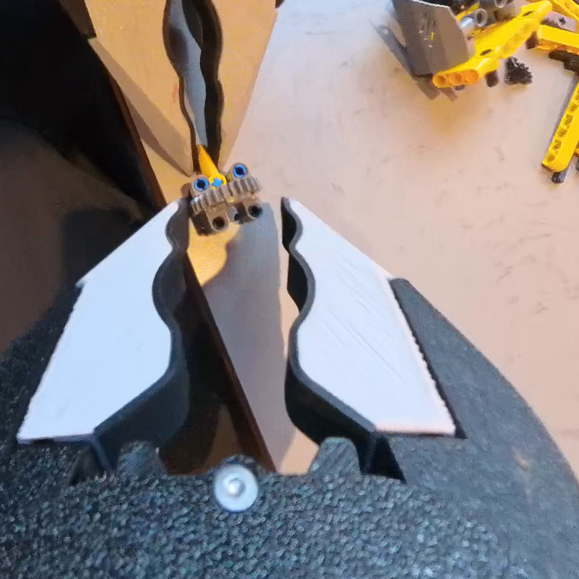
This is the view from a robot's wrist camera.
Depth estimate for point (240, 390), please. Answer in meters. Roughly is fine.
0.17 m.
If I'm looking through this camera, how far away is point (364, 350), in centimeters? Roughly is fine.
8 cm.
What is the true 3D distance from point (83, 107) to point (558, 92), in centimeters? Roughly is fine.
31 cm.
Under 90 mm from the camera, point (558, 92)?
No.
